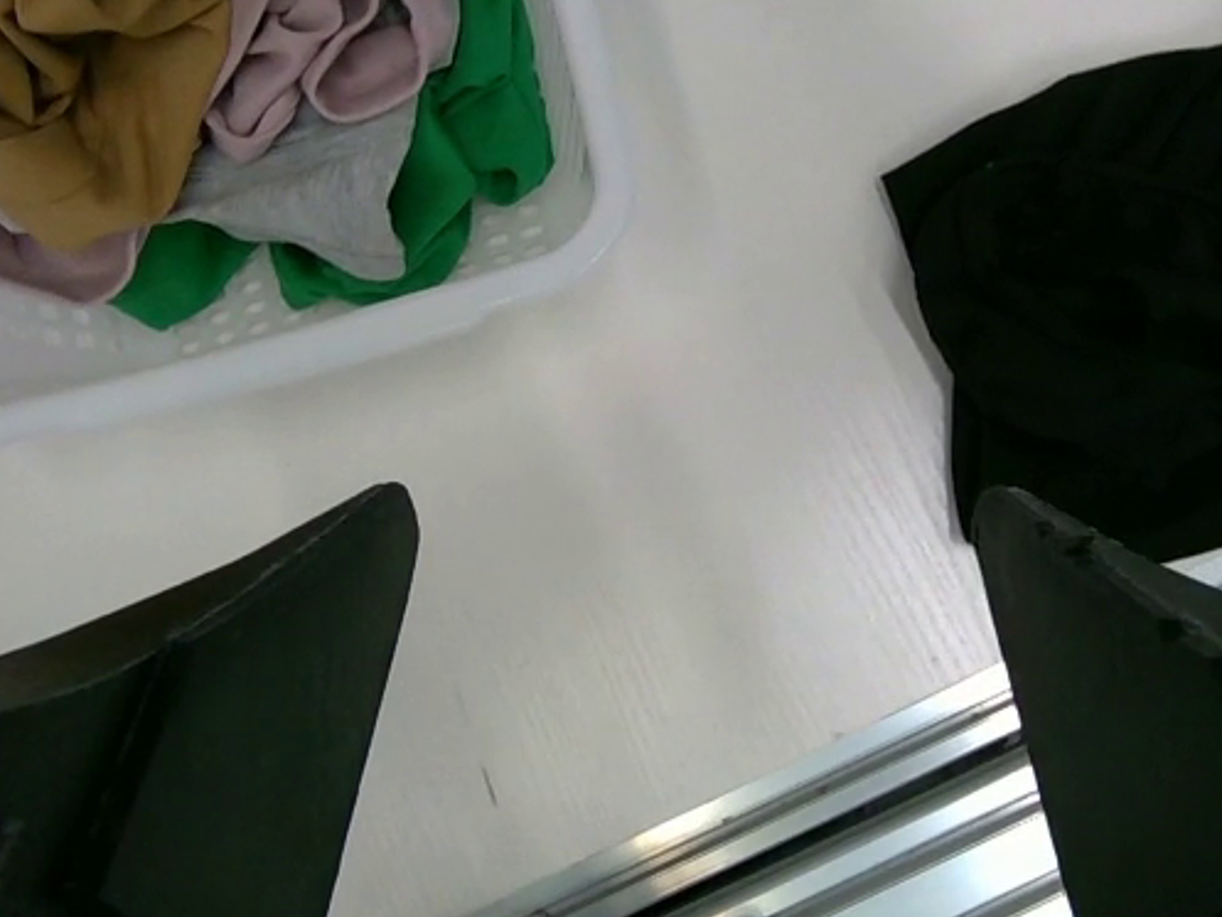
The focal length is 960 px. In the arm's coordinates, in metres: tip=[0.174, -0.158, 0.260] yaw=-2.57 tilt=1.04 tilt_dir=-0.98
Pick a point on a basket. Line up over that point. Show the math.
Basket: pixel (20, 365)
Where the gripper would land: (732, 539)
Gap right in the picture ≈ -0.266 m
Gap up in the picture ≈ 0.060 m
Picture right, in the arm's axes = (cos(yaw), sin(yaw)) = (cos(-2.57), sin(-2.57)) = (-0.841, -0.541)
Picture up, in the arm's axes = (-sin(yaw), cos(yaw)) = (0.541, -0.841)
Move = gap right × picture right + gap up × picture up = -0.266 × (-0.841, -0.541) + 0.060 × (0.541, -0.841) = (0.256, 0.093) m
Target = tip + move = (0.174, -0.158) + (0.256, 0.093) = (0.430, -0.065) m
Distance to move = √(0.256² + 0.093²) = 0.272 m
Lined up to begin with (within 0.02 m)? 0.272 ≥ 0.02, so no
